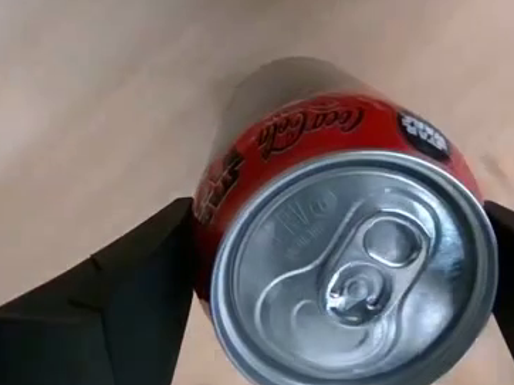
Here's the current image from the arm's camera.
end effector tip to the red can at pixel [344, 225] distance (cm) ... 2.8
